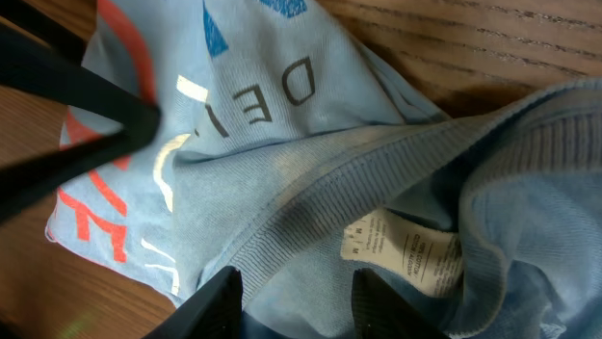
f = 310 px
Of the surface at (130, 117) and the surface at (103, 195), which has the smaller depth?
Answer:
It's the surface at (130, 117).
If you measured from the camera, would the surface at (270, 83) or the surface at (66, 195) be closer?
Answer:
The surface at (270, 83), it seems.
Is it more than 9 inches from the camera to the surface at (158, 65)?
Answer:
No
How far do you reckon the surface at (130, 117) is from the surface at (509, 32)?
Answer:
It comes to 5.4 inches.
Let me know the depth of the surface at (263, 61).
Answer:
About 4.2 inches from the camera.
